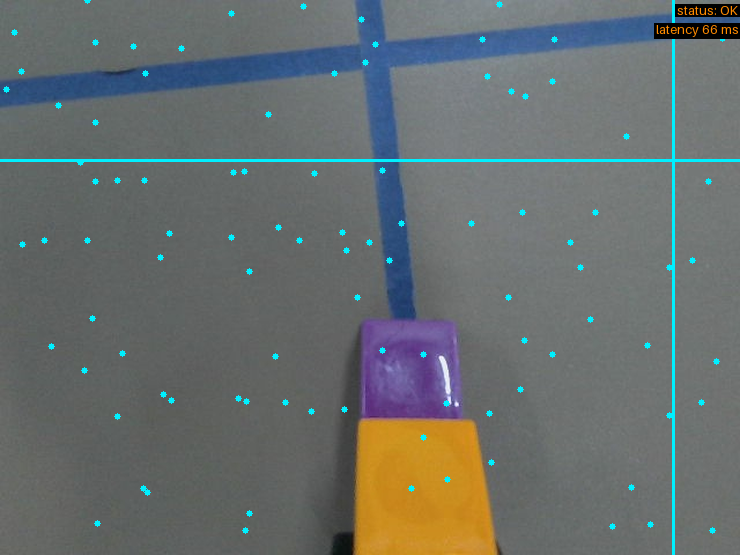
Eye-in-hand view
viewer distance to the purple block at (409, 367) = 17cm
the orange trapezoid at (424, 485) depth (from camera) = 14cm
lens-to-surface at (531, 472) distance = 19cm
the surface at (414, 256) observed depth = 20cm
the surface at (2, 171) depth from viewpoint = 20cm
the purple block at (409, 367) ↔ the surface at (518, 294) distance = 5cm
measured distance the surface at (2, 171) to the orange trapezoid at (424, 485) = 19cm
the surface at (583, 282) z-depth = 20cm
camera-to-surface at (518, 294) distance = 20cm
